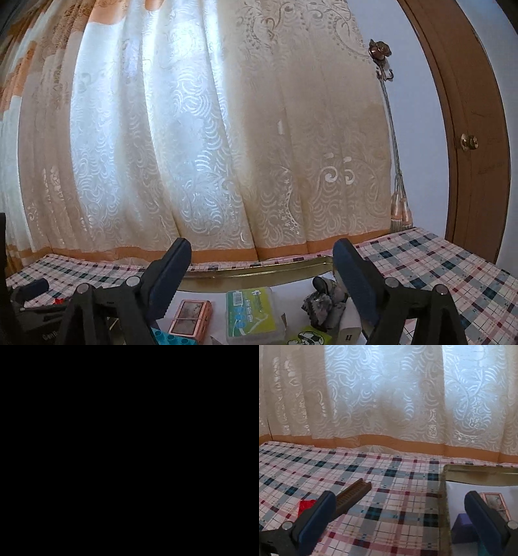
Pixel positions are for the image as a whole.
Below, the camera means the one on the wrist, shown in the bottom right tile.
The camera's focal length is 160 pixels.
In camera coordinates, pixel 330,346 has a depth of 0.27 metres.
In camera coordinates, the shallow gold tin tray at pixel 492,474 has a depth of 0.23 metres.
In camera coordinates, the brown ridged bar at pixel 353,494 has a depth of 0.23 metres.
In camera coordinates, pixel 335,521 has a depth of 0.20 metres.
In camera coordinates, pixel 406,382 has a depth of 0.30 metres.
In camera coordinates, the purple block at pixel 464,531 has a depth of 0.14 metres.
